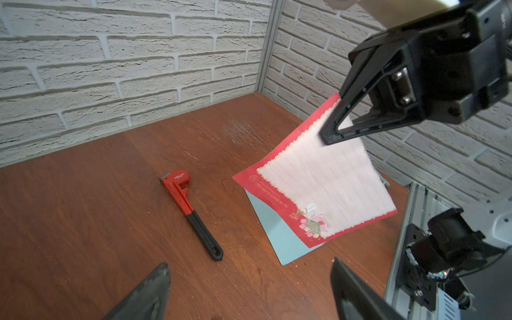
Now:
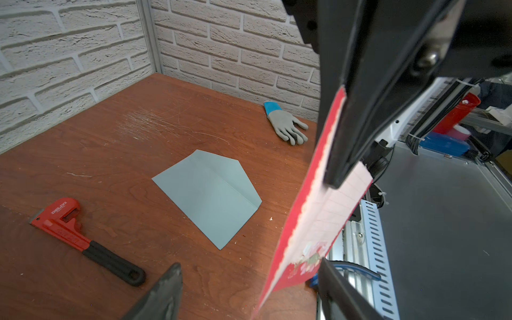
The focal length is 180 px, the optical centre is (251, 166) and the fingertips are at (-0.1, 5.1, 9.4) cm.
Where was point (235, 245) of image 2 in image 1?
[295, 268]
